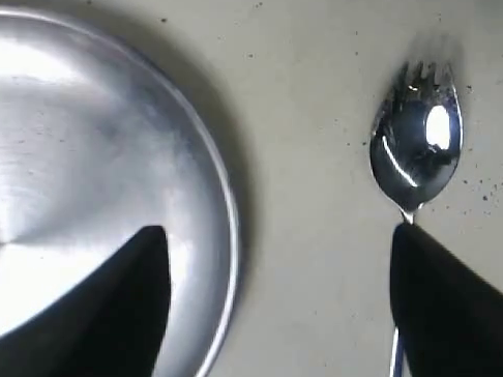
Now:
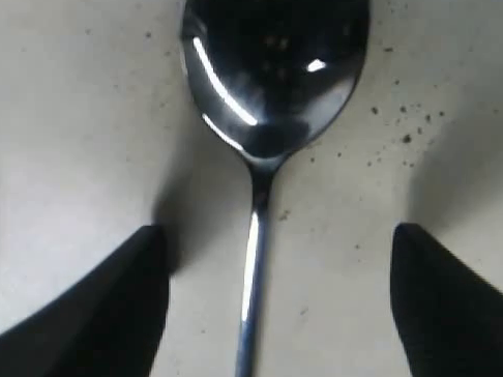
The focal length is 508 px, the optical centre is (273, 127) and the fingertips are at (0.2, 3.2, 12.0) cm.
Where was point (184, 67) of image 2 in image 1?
[368, 158]
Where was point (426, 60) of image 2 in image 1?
[491, 154]
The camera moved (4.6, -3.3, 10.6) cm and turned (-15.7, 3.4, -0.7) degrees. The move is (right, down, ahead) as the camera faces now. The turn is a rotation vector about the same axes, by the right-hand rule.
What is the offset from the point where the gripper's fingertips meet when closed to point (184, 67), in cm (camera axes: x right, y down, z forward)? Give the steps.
In image 1: (368, 158)
Lens distortion: small
Without the rotation = (368, 158) rotated by (15.7, -3.4, 0.7) degrees = (339, 18)
Shift in x = 339 - 184 = 155 px
Pixels from centre = 339 - 273 = 66 px
Depth = (focal length × move right - pixels from centre × move ahead) / shift = (508 × 4.6 - 66 × 10.6) / 155 = (2336.8 - 699.6) / 155 = 1637.2 / 155 = 10.6 cm
Right of the camera = (x - centre x) × depth / focal length = (184 - 273) × 10.6 / 508 = -1.9 cm
Down from the camera = (y - centre y) × depth / focal length = (67 - 127) × 10.6 / 508 = -1.3 cm
From the fingertips = (right, down, depth) - fingertips = (-1.9, -1.3, 10.6) - (0.2, 3.2, 12.0) = (-2.1, -4.5, -1.4) cm
Would the fingertips close on that exact spot? no
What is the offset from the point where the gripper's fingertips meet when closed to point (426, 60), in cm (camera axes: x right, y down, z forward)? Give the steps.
In image 1: (491, 154)
Lens distortion: small
Without the rotation = (491, 154) rotated by (15.7, -3.4, 0.7) degrees = (461, 16)
Shift in y = 16 - 60 = -44 px
Pixels from centre = 16 - 127 = -111 px
Depth = (focal length × move down - pixels from centre × move ahead) / shift = (508 × (-3.3) - (-111) × 10.6) / (-44) = (-1676.4 - (-1176.6)) / (-44) = -499.8 / (-44) = 11.4 cm
Right of the camera = (x - centre x) × depth / focal length = (426 - 273) × 11.4 / 508 = 3.4 cm
Down from the camera = (y - centre y) × depth / focal length = (60 - 127) × 11.4 / 508 = -1.5 cm
From the fingertips = (right, down, depth) - fingertips = (3.4, -1.5, 11.4) - (0.2, 3.2, 12.0) = (3.2, -4.7, -0.6) cm
Would the fingertips close on that exact spot? no
